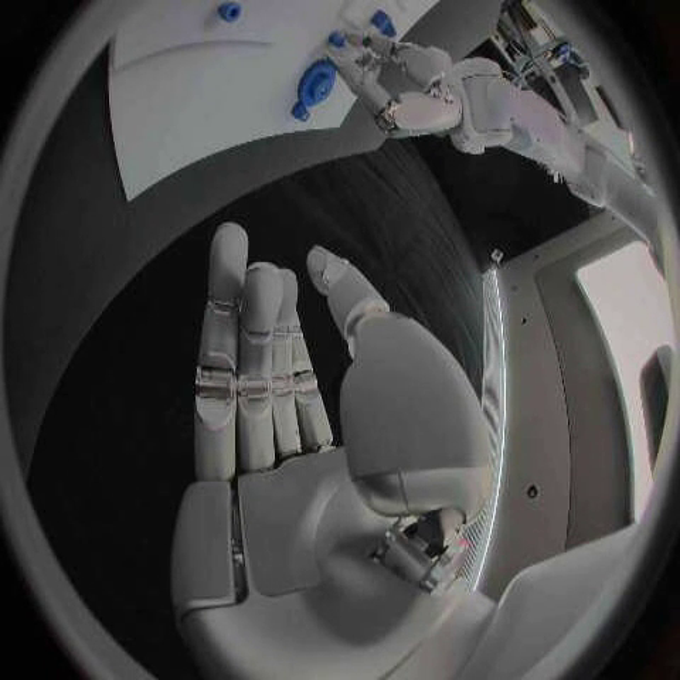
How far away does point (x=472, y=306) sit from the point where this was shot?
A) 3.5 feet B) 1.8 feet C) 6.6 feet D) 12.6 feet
C)
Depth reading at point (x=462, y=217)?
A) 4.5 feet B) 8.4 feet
B)
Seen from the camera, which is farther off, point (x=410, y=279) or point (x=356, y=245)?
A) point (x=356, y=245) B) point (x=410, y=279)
B)
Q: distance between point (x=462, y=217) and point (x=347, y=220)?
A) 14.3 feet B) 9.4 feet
B)
